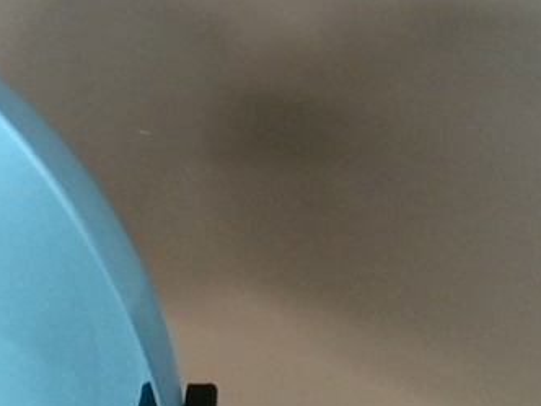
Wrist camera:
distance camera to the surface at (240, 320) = 0.382 m
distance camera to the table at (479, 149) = 0.290 m
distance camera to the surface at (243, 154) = 0.330 m
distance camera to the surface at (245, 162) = 0.332 m
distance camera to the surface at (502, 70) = 0.272 m
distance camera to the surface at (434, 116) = 0.290 m
